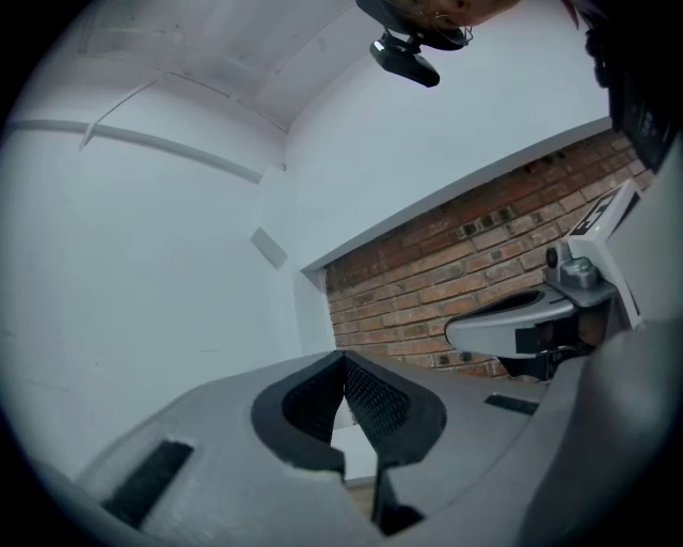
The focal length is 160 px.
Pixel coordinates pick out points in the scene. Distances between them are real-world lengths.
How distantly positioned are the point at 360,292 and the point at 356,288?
0.03m

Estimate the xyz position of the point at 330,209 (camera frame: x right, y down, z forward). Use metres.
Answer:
(-0.053, -0.295, 0.736)

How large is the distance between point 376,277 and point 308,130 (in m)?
1.31

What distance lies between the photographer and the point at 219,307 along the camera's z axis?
61.1 cm

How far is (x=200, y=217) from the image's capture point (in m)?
0.65

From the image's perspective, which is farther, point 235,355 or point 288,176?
point 288,176

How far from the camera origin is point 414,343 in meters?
0.55

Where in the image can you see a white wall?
(161, 268)

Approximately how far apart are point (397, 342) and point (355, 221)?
513 millimetres

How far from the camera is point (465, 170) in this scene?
0.36 meters

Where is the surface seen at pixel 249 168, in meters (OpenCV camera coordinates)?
(-0.636, -0.715, 0.907)

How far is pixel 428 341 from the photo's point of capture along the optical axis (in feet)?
1.70

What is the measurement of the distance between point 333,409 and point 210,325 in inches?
29.30

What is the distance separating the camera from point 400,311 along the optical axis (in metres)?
0.61

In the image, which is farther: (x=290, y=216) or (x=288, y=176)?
(x=288, y=176)

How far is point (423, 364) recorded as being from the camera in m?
0.51

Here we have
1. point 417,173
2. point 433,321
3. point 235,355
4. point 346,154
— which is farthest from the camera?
point 346,154

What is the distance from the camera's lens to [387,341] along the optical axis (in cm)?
62.3

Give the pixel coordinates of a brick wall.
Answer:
(427,290)
